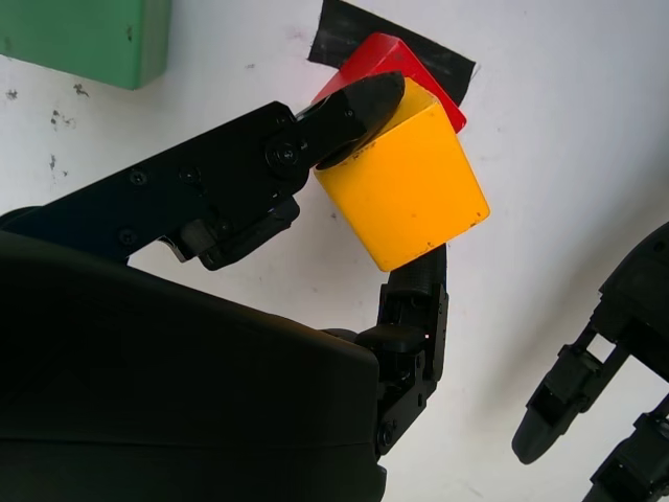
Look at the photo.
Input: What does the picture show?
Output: A black robot gripper holds a yellow block over a pale surface, with a red block behind it, a green object in the corner and another black gripper at the right.
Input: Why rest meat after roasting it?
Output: Resting helps the meat keep more of its juices when it is cut.
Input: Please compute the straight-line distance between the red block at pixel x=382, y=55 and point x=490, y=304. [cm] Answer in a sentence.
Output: They're about 21.7 cm apart.
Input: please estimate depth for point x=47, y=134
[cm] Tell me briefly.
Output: 20.2 cm from the camera.
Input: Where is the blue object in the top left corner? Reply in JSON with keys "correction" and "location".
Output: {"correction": "The object in the top left corner is green, not blue.", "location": "top left corner"}
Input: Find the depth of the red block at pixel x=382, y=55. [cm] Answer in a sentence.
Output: I'd say 16.3 cm.
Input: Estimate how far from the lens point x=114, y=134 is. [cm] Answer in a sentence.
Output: It's roughly 20.7 cm from the lens.
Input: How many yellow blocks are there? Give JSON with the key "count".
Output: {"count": 1}
